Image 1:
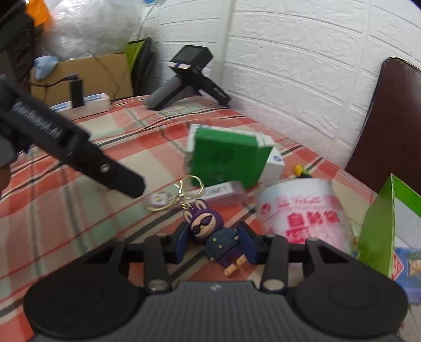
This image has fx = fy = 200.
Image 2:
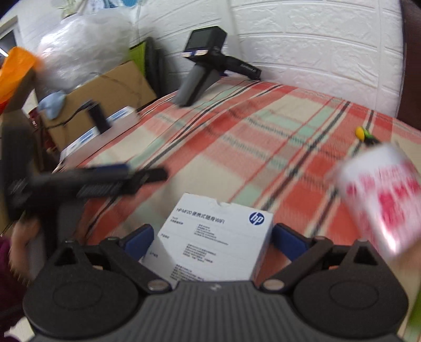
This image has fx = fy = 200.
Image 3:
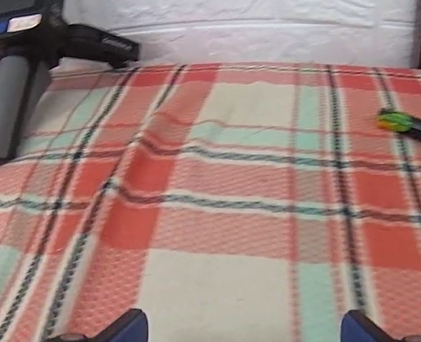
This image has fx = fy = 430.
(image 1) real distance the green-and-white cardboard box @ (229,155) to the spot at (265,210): 60 mm
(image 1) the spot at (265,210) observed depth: 170 mm
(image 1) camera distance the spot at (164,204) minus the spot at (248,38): -184 mm
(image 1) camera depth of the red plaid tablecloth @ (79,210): 155 mm
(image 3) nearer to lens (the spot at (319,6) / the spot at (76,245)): the spot at (76,245)
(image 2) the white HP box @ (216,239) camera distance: 110 mm
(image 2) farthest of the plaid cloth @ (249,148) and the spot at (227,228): the plaid cloth @ (249,148)
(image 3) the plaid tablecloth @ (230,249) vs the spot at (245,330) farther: the plaid tablecloth @ (230,249)
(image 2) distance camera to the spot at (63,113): 381 mm
